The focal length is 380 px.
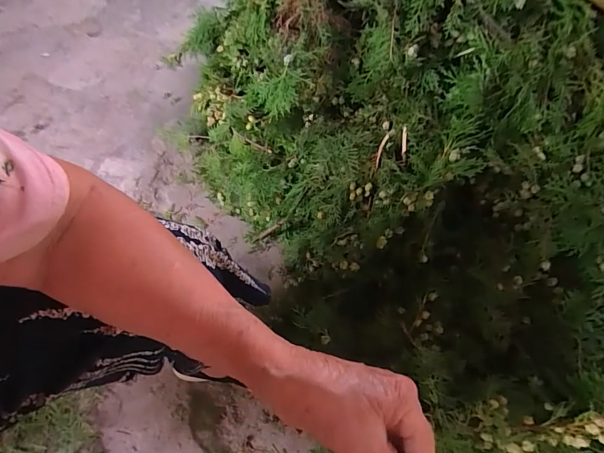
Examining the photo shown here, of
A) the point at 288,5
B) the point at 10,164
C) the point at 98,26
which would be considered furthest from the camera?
the point at 98,26

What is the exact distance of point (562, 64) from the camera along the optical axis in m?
0.607

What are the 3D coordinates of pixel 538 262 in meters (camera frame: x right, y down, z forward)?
(0.320, 0.052, 0.537)

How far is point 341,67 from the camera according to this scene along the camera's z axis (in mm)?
680

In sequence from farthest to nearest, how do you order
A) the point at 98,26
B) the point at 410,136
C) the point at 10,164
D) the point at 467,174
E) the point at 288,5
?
the point at 98,26 > the point at 288,5 > the point at 410,136 > the point at 467,174 > the point at 10,164

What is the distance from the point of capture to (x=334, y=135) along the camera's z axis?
2.095ft

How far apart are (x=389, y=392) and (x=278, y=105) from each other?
438 millimetres

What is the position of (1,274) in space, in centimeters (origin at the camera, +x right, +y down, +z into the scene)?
(-20.4, 3.3, 24.5)

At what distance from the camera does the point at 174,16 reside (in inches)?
42.06

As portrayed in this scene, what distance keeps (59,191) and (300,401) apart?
0.666ft

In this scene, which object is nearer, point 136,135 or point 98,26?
point 136,135

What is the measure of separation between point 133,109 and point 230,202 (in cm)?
39.0

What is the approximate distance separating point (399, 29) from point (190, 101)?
55.3 centimetres

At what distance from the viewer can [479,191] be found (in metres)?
0.636

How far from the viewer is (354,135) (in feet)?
2.070

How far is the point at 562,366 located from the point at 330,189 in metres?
0.432

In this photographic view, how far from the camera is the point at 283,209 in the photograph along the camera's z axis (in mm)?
700

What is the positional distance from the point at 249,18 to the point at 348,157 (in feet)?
1.103

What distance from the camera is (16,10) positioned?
104.0 centimetres

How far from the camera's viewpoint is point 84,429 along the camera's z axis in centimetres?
59.9

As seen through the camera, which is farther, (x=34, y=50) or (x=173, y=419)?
(x=34, y=50)

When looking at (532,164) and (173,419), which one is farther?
(173,419)

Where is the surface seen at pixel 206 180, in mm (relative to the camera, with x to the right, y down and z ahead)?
(-201, -94, 794)
